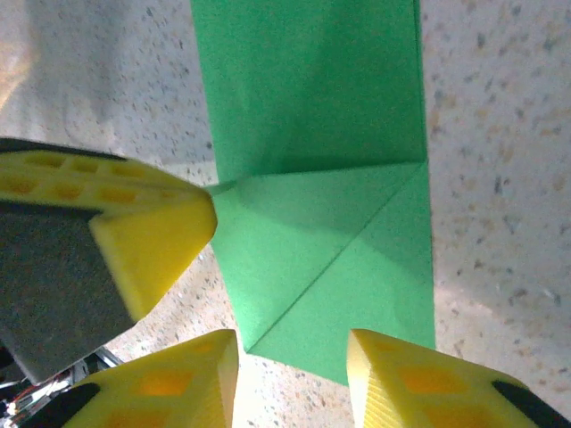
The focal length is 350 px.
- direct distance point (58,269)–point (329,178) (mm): 88
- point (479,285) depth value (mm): 104
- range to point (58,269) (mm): 85
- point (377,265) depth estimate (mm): 124
